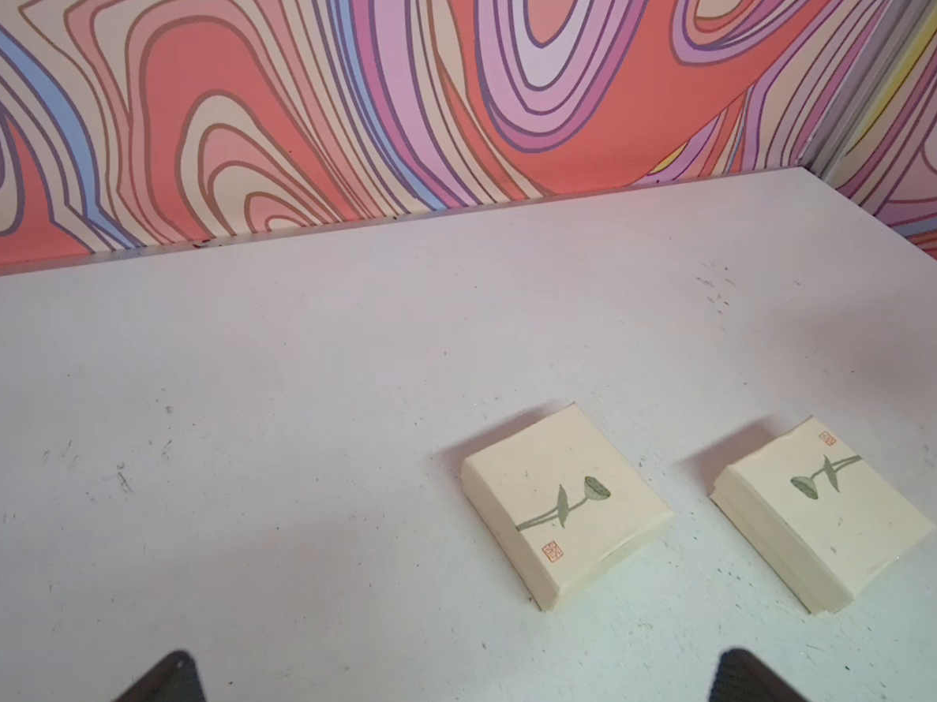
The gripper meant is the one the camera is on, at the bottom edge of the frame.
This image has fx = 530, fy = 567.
how far in front of the tool tip is the box at 570,507, along the approach
I need it in centimetres. Tell me briefly.
Answer:
Approx. 17.1 cm.
Checking alignment with the box at 570,507: does the arm go left or right? Tell me briefly.
Answer:
That's right.
